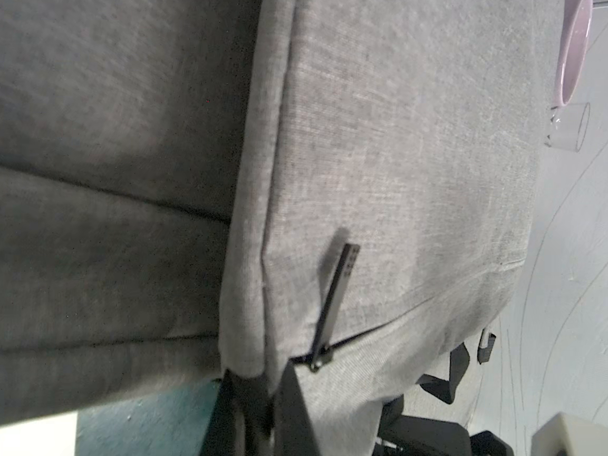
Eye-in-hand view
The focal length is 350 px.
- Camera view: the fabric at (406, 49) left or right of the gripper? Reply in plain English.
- The lateral correction needed for the fabric at (406, 49) is to the right.
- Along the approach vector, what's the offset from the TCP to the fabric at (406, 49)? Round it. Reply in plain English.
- Looking down the gripper's axis, the fingertips are behind the fabric at (406, 49) by 2 in.
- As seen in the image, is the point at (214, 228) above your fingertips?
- Yes.
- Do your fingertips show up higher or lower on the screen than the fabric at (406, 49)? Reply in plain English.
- The fingertips are lower in the picture.
